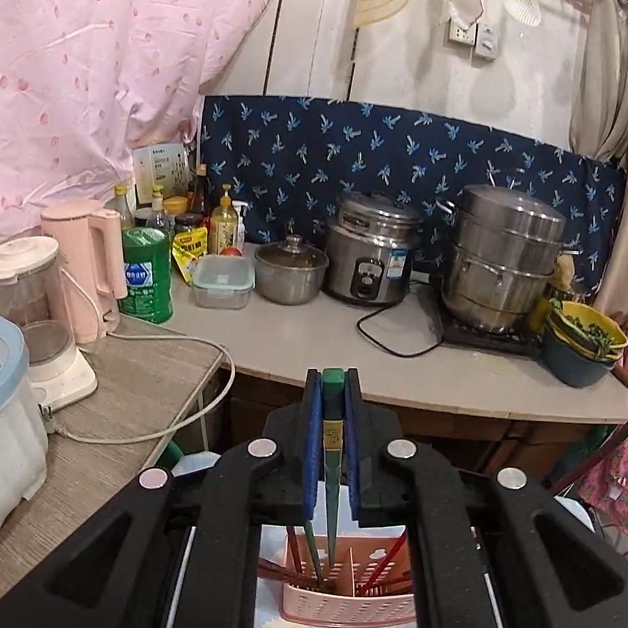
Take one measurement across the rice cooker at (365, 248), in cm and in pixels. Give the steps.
Physical size ≈ 22.2 cm
Opposite edges: (326, 240), (412, 258)
Size in pixels = √((412 − 326)² + (258 − 240)²) = 88 px
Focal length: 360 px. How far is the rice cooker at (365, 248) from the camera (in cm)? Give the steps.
Depth = focal length × physical size ÷ size in pixels = 360 × 22.2 ÷ 88 = 90.8 cm
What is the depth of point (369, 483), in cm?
6.9
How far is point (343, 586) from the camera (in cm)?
25.3
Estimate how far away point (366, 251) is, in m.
0.851
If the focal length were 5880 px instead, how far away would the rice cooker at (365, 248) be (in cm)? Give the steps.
Depth = focal length × physical size ÷ size in pixels = 5880 × 22.2 ÷ 88 = 1483.4 cm
